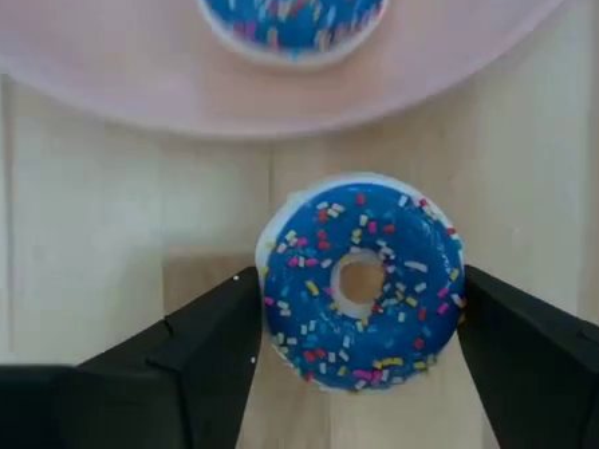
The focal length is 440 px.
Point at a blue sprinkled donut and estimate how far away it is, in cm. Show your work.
Pixel: (355, 347)
Edge pixels: (345, 176), (381, 387)
Size in pixels = √((381 - 345)² + (387 - 176)²) = 214 px
Real size ≈ 4.3 cm
Depth = focal length · real size / size in pixels = 440 · 4.3 / 214 = 8.8 cm
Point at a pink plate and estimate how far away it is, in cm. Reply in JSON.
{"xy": [94, 31], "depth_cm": 10.5}
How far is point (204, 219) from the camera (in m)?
0.111
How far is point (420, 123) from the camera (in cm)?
11.2
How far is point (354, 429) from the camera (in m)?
0.113
